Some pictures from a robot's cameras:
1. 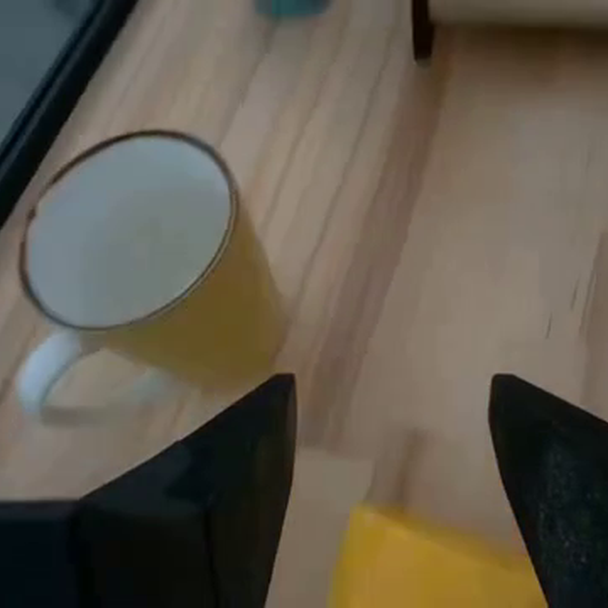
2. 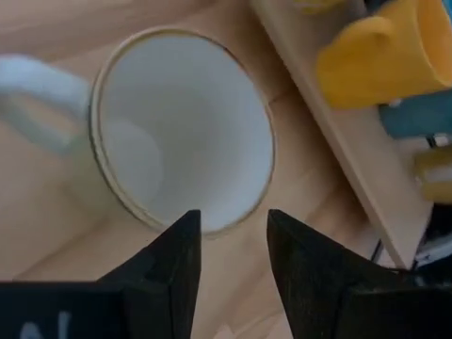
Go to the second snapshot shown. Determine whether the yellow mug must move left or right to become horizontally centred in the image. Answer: left
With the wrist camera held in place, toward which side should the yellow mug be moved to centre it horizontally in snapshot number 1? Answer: right
